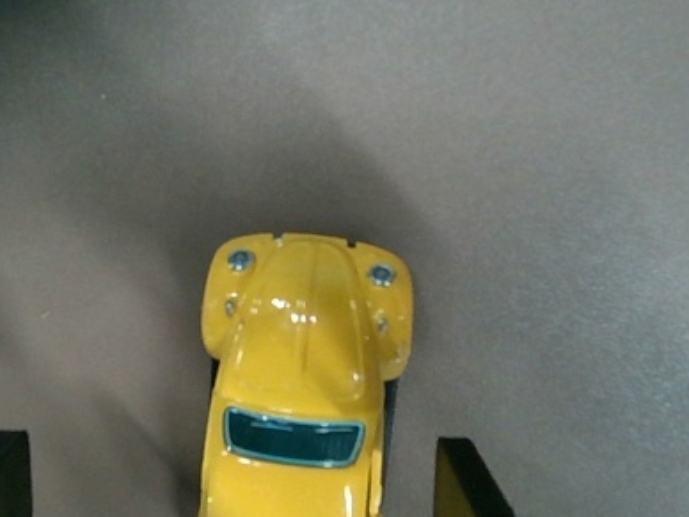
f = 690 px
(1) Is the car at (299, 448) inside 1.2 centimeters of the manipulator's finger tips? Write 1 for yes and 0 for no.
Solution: 0
